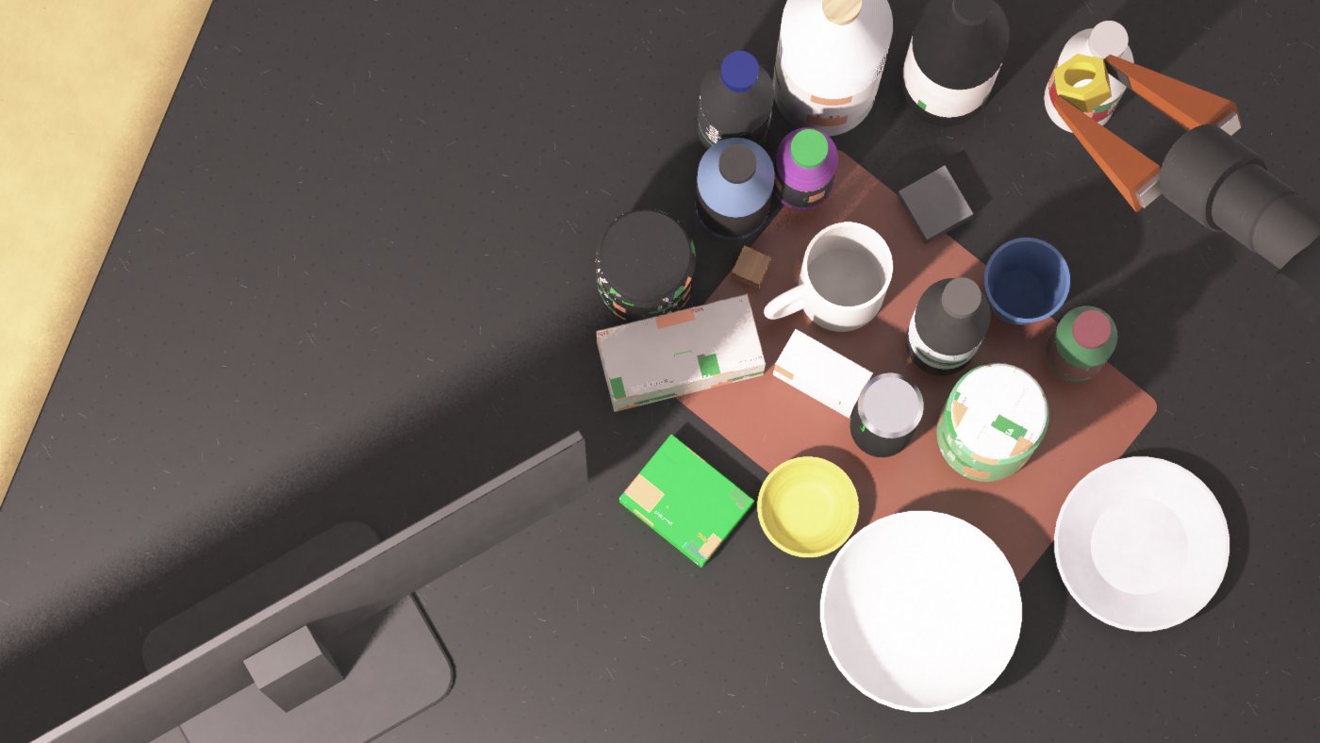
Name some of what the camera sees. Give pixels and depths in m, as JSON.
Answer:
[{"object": "bowl", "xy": [808, 506], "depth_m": 3.669}]

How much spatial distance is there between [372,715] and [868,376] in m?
0.49

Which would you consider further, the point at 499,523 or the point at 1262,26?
the point at 1262,26

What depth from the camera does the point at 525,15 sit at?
146.91 inches

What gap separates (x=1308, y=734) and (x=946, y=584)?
1.059ft

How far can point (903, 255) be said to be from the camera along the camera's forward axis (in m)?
3.70

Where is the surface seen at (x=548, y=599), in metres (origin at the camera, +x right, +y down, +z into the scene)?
(-0.092, 0.188, 3.661)

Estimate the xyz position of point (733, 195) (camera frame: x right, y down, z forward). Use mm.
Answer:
(59, -142, 3561)

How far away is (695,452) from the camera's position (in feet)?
12.07

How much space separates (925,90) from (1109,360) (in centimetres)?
28.1

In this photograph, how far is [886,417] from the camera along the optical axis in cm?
354.9

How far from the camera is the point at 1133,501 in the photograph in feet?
12.05

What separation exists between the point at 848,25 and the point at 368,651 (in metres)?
0.67

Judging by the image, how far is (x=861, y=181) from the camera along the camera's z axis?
371.2cm

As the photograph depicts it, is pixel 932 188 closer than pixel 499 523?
No

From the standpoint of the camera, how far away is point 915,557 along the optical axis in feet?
12.00

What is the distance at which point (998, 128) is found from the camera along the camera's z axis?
12.206ft
